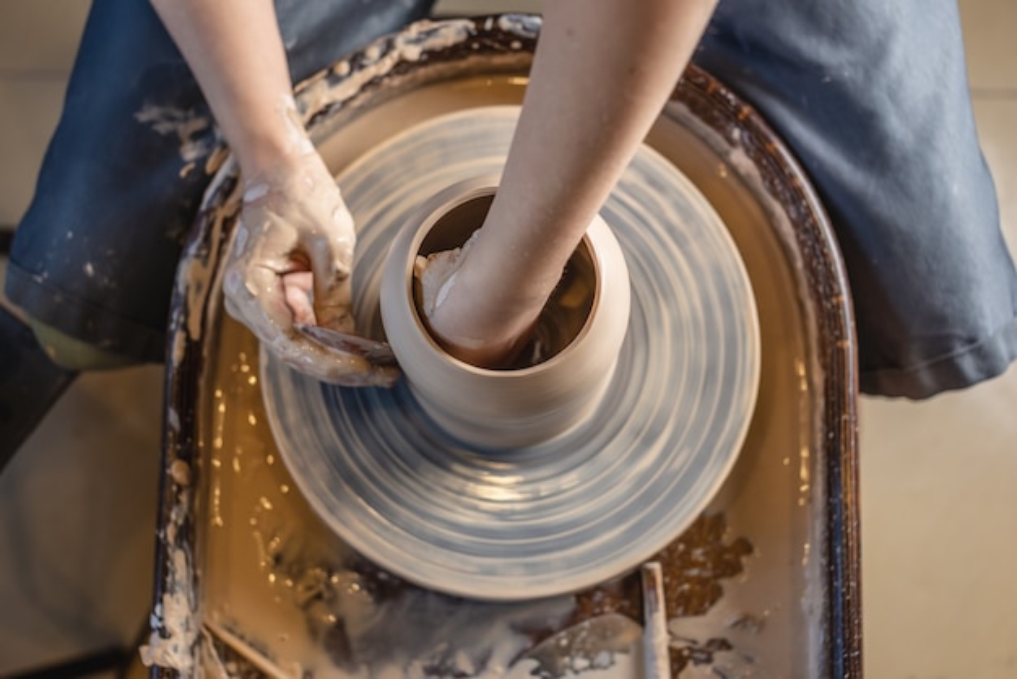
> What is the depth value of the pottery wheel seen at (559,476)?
About 869 mm.
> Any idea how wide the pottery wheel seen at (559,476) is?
About 310 mm.
